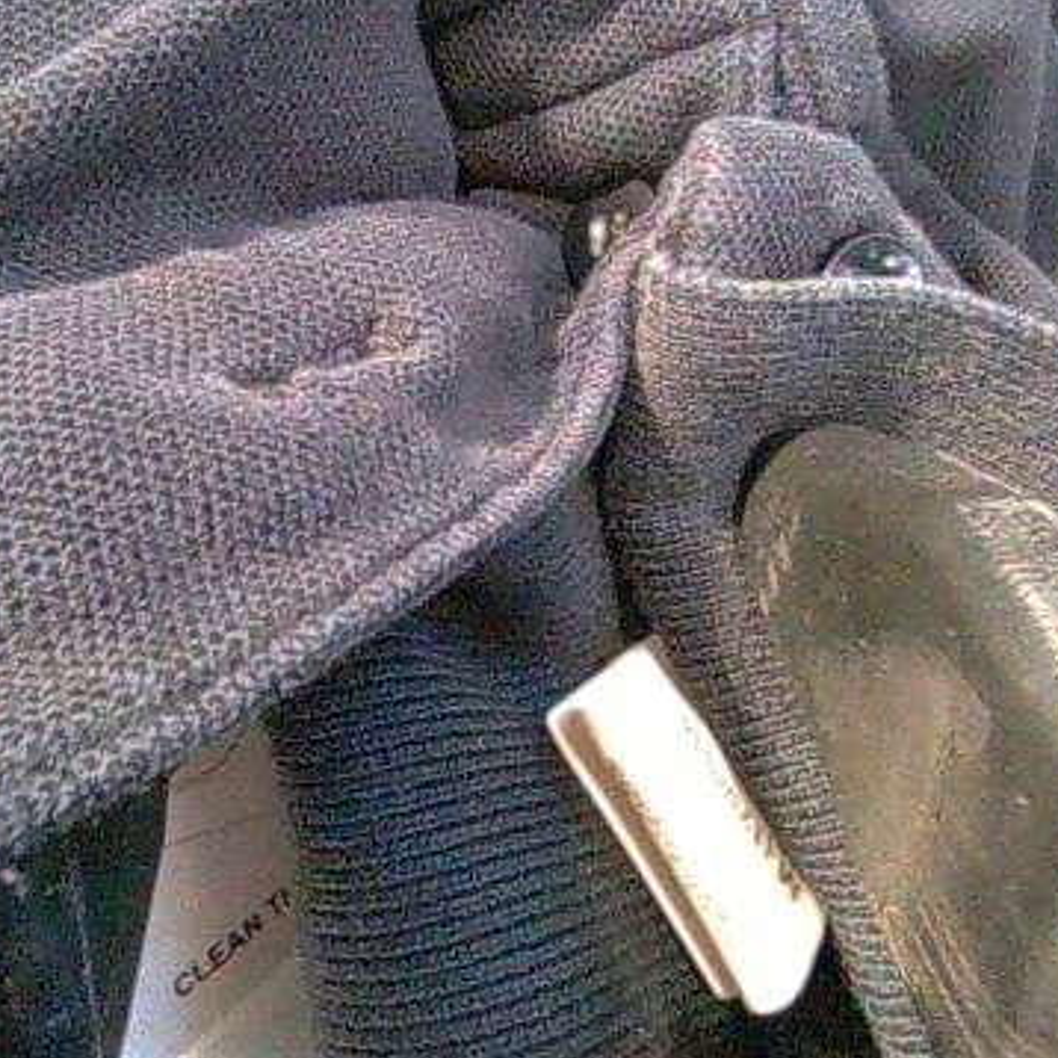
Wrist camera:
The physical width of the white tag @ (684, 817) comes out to 1.0 cm.
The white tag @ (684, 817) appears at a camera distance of 9.0 cm.
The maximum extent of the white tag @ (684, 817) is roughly 2.6 cm.
